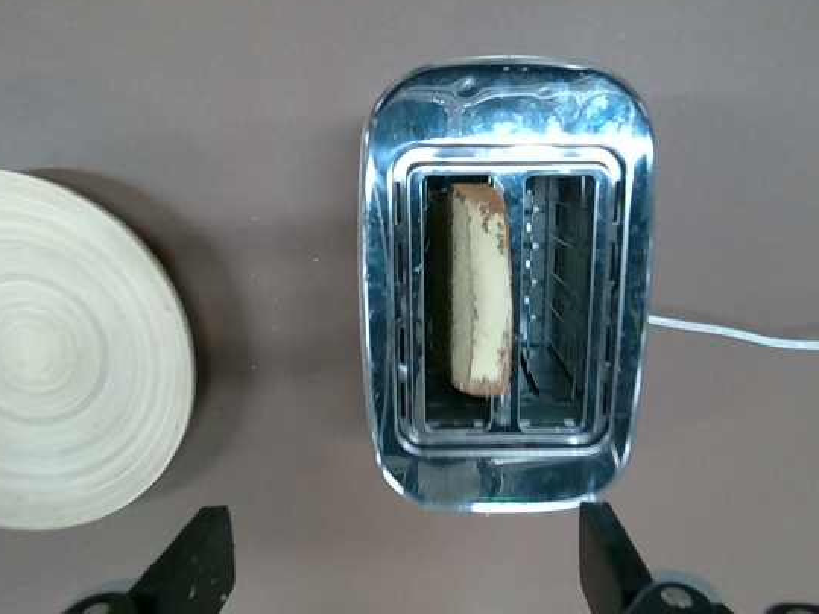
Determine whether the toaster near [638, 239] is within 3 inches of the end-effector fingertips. no
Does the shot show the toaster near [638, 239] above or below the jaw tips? above
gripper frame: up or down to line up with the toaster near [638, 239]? up
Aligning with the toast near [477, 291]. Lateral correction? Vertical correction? right by 1.0 inches; up by 2.0 inches
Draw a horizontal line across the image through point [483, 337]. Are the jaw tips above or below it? below
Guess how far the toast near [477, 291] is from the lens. 10.4 inches
